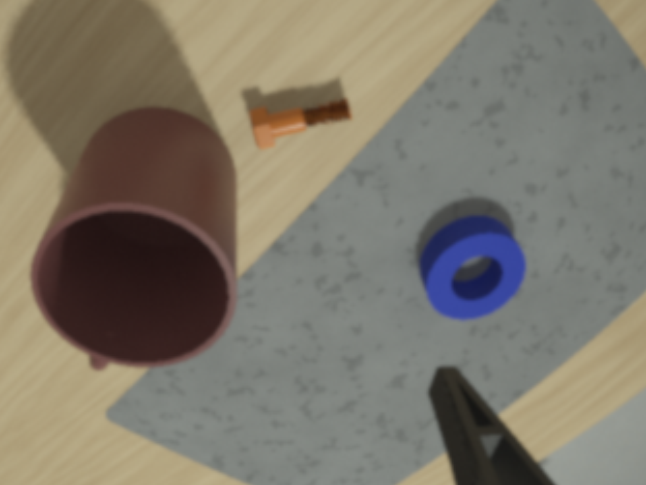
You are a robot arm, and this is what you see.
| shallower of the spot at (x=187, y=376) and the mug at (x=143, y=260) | the mug at (x=143, y=260) |
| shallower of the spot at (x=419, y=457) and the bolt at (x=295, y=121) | the bolt at (x=295, y=121) |
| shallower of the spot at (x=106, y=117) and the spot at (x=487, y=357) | the spot at (x=106, y=117) |
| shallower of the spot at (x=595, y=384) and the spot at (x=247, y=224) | the spot at (x=247, y=224) |
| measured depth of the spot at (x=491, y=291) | 14.2 inches |
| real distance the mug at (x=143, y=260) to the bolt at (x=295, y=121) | 4.3 inches |
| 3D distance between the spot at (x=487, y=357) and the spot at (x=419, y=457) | 4.4 inches |
